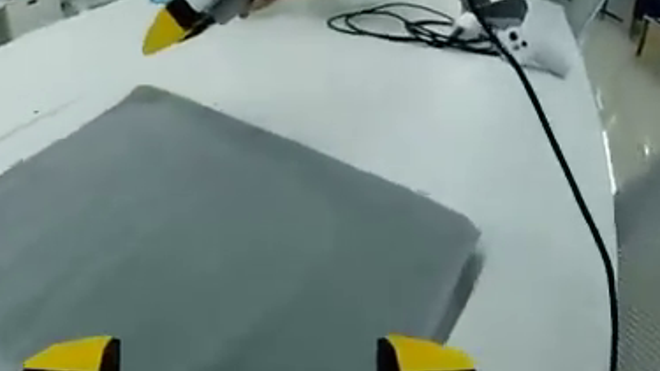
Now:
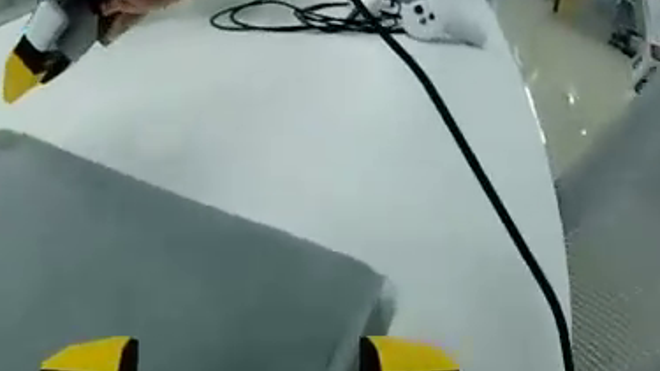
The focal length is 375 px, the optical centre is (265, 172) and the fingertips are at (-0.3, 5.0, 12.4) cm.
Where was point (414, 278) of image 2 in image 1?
[499, 250]
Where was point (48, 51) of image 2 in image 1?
[202, 13]
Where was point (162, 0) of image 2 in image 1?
out of view
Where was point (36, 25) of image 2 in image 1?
out of view
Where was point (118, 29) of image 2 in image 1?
[257, 5]
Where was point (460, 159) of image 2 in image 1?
[548, 152]
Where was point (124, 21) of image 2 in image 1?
[264, 0]
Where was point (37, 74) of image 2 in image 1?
[185, 31]
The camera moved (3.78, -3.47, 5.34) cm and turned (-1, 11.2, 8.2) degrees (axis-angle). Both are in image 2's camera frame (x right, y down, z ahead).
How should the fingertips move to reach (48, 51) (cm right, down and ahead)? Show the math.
In image 1: (202, 13)
Lens distortion: too large to triangulate
Depth by eye ≈ 21.3 cm
Right of the camera ≈ -14.7 cm
Down from the camera ≈ -8.2 cm
From the fingertips = (right, down, depth) − fingertips = (-14.7, -8.2, 21.3) − (-0.3, 5.0, 12.4) = (-14.4, -13.2, 8.9) cm
If I closed now, would that point be between the fingertips? no
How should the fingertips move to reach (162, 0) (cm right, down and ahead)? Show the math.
In image 1: out of view, so can't triangulate
Depth by eye ≈ 21.3 cm
Right of the camera ≈ -6.5 cm
Down from the camera ≈ -10.9 cm
From the fingertips = (right, down, depth) − fingertips = (-6.5, -10.9, 21.3) − (-0.3, 5.0, 12.4) = (-6.2, -15.9, 8.9) cm
If I closed now, would that point be between the fingertips? no
